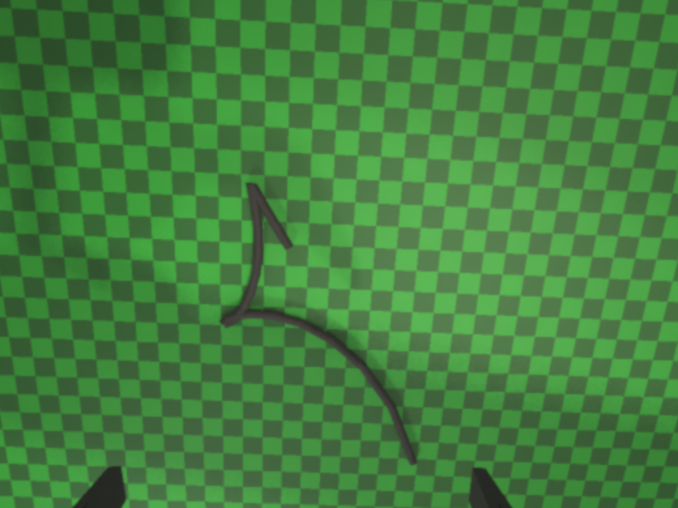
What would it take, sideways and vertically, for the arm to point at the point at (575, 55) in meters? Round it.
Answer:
right 0.11 and up 0.13
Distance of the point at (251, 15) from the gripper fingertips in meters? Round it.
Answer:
0.18
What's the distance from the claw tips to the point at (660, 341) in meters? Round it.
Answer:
0.20
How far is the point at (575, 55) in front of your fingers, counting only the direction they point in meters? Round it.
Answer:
0.10
